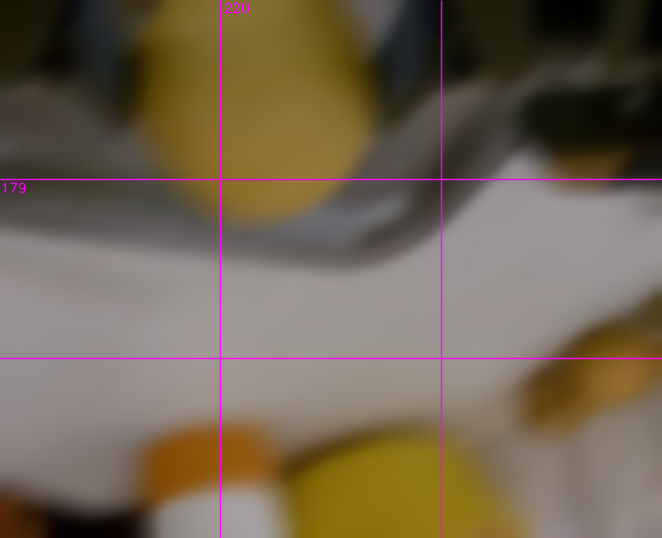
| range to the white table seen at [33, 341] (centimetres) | 28.2 |
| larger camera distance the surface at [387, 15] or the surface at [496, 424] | surface at [496, 424] |
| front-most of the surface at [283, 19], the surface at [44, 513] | surface at [283, 19] |
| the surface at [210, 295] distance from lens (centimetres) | 29.0 |
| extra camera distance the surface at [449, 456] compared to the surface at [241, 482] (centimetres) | 8.7 |
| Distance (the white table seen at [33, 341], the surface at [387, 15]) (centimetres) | 20.4 |
